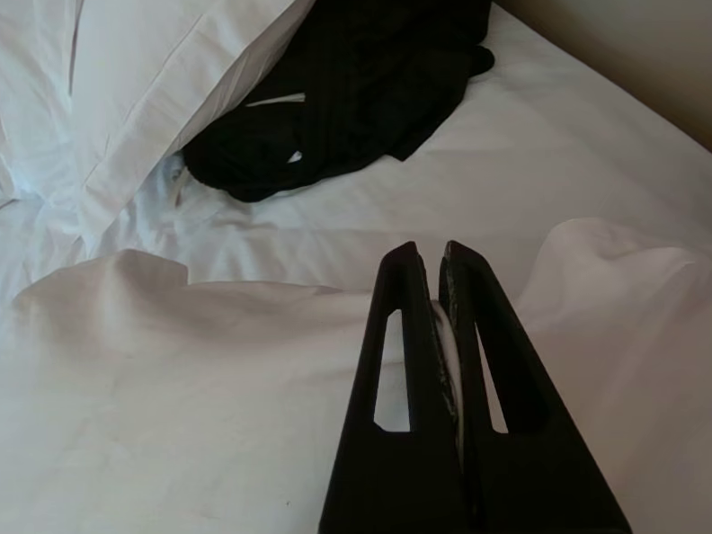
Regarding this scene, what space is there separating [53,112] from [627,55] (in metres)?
0.64

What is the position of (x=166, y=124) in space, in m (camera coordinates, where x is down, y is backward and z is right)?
(-0.148, -0.617, -0.195)

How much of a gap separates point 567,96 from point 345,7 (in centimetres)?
26.1

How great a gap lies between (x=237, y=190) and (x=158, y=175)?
0.15m

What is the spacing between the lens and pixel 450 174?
580 mm

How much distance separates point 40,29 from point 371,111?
360 millimetres

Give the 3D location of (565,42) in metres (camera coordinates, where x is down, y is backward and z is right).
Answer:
(-0.266, -0.674, 0.249)

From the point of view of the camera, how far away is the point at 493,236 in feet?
1.70

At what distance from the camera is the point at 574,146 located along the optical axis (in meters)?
0.54

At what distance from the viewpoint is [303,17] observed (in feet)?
2.09

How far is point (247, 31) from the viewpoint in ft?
1.91

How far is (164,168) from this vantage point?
0.79 m

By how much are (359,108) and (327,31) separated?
9.4 centimetres

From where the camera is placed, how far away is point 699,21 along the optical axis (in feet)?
1.60

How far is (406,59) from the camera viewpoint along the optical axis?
0.64m

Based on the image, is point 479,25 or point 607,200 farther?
point 479,25

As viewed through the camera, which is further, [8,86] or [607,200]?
[8,86]

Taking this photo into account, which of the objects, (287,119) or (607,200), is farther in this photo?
(287,119)

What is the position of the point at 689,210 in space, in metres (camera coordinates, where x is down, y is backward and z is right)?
(-0.047, -0.462, 0.277)

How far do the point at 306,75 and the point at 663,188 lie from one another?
39.3cm

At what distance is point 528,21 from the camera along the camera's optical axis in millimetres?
711
